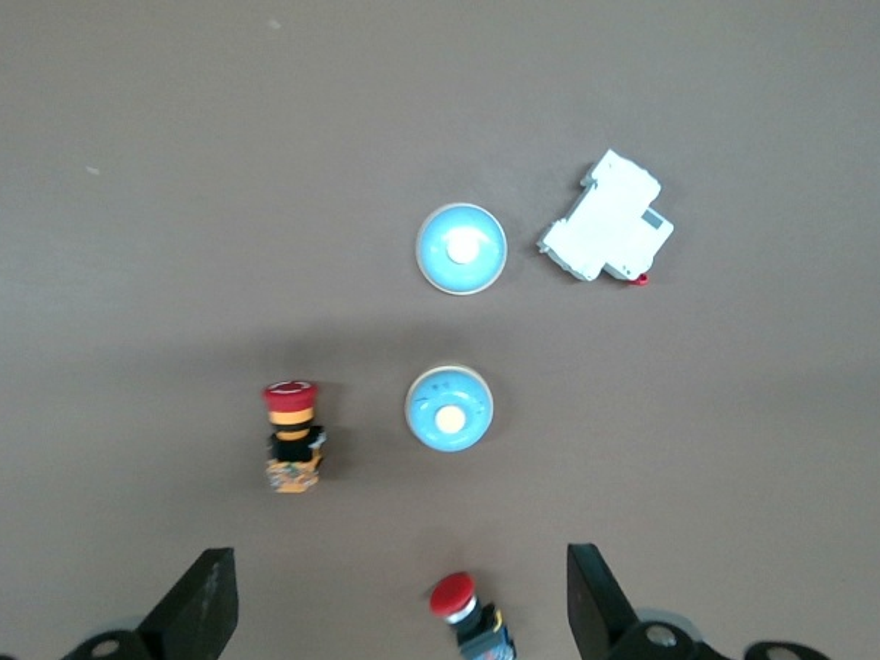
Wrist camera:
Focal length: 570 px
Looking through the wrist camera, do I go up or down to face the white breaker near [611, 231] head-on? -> up
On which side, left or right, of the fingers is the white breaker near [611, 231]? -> right
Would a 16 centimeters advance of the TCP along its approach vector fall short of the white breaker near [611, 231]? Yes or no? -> Yes
